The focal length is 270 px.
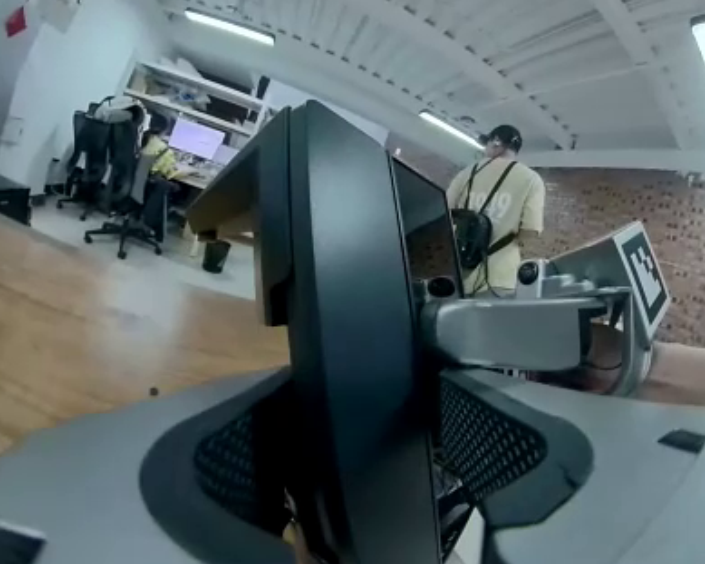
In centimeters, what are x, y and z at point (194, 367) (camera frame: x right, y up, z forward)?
(-22.4, -12.9, 37.3)

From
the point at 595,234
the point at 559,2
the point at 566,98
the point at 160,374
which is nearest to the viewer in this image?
the point at 160,374

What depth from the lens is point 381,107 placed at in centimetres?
366.7

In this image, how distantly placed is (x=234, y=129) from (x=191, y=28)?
6.501 ft

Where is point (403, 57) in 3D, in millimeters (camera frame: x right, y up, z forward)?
(579, 2631, 2500)

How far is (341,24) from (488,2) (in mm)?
1696

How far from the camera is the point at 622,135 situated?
1971 millimetres

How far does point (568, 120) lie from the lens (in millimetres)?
2340

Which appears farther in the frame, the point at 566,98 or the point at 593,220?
the point at 593,220

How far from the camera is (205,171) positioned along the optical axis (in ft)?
7.928

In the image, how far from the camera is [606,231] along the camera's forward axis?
7.285ft

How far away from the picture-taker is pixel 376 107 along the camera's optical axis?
366.4 cm

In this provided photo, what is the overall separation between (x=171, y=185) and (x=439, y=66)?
3.072 meters

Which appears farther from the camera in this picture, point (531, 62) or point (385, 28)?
point (385, 28)

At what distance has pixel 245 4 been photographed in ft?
7.028

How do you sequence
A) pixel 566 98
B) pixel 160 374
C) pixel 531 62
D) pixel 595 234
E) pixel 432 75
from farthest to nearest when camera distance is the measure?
pixel 432 75, pixel 595 234, pixel 566 98, pixel 531 62, pixel 160 374

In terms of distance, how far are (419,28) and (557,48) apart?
1266mm

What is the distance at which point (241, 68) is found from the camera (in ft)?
10.775

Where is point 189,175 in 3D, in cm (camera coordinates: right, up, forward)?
(-154.9, 93.3, 223.8)

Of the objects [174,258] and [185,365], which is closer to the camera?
[185,365]

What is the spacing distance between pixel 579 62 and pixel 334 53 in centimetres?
298.6

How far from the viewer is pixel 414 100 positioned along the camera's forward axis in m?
3.440

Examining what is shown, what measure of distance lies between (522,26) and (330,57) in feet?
8.497
